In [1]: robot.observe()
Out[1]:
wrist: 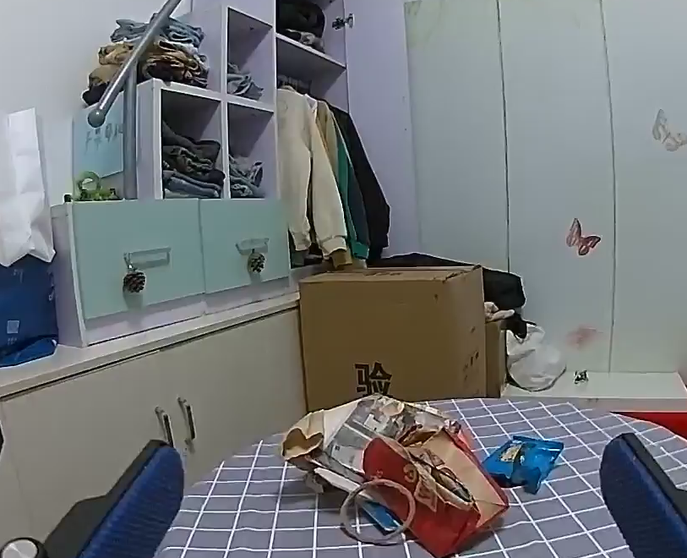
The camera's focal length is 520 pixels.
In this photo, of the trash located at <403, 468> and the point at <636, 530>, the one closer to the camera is the point at <636, 530>.
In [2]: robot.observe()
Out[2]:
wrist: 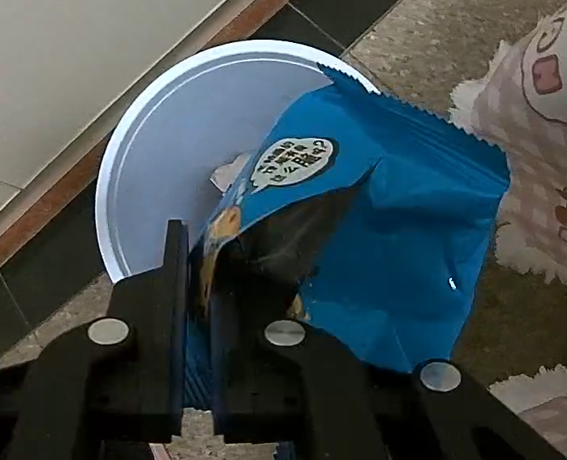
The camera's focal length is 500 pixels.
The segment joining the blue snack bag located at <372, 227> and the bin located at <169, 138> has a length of 0.36 meters.
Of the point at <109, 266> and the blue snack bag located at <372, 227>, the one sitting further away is the point at <109, 266>.
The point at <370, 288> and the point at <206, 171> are 0.44 meters apart.
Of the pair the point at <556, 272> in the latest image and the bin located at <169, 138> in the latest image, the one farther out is the bin located at <169, 138> in the latest image.
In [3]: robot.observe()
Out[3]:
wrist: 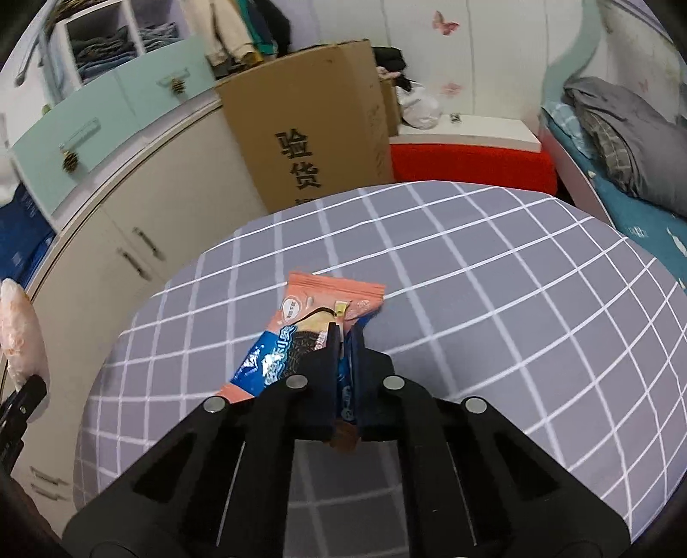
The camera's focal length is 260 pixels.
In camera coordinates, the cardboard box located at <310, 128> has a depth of 0.70 meters.
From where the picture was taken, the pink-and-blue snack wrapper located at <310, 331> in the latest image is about 0.14 meters away.
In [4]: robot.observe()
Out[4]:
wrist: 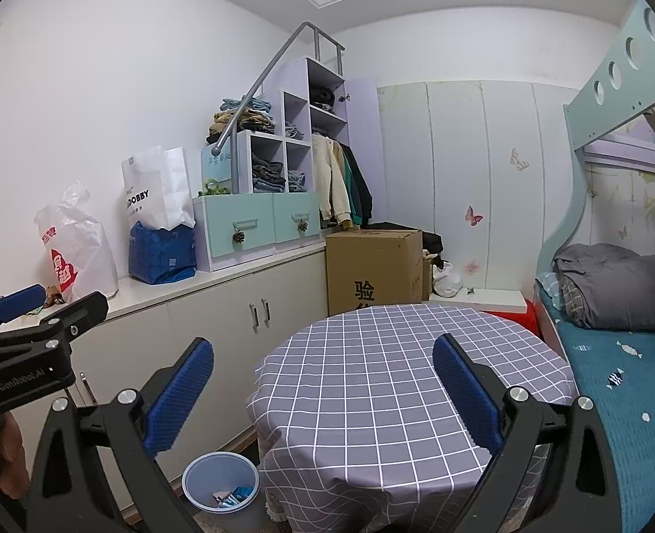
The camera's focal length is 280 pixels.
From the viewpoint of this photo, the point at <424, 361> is 0.46 meters away.
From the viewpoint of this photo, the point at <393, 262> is 1.27 meters away.
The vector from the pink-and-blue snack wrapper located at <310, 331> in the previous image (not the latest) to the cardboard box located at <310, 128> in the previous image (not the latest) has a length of 0.71 meters.
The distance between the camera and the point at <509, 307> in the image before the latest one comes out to 0.13 meters.
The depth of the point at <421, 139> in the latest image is 1.68 meters.
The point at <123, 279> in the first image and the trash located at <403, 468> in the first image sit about 0.84 meters from each other.
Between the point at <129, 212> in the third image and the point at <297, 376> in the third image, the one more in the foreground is the point at <297, 376> in the third image.
